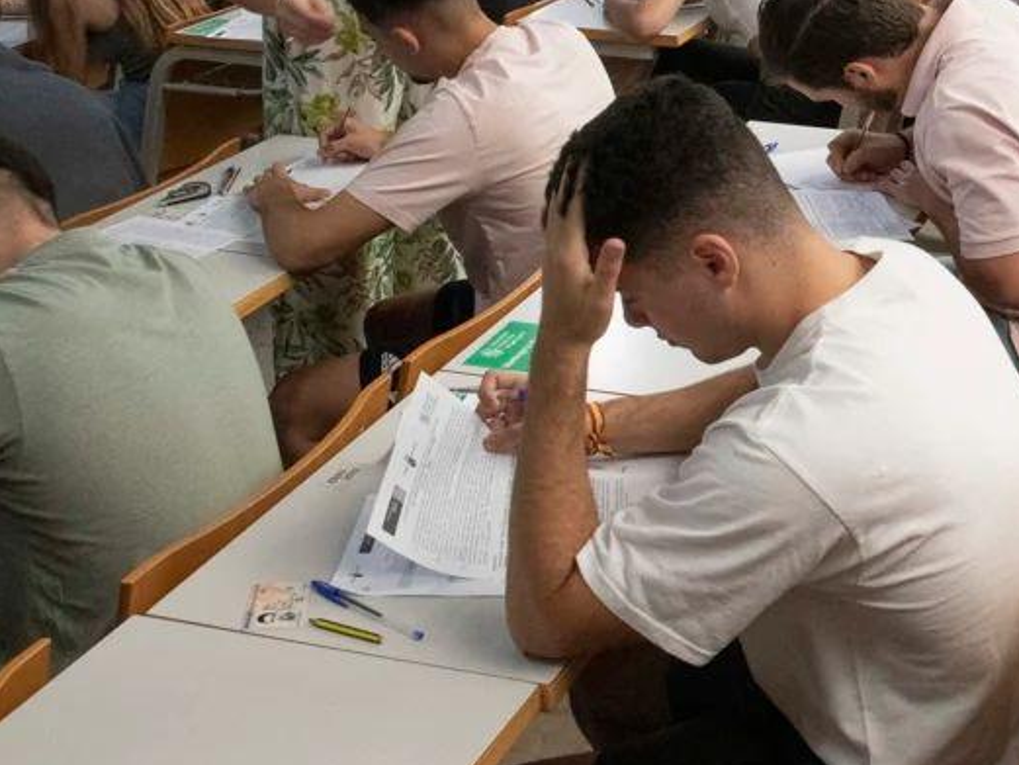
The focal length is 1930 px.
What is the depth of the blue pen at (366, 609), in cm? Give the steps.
Edge pixels: (310, 583), (425, 638)
Actual span across the view ≈ 14.9 cm
Span in pixels = √((425 − 310)² + (638 − 583)²) = 127 px
Depth = focal length × actual span ÷ span in pixels = 1930 × 14.9 ÷ 127 = 226.4 cm
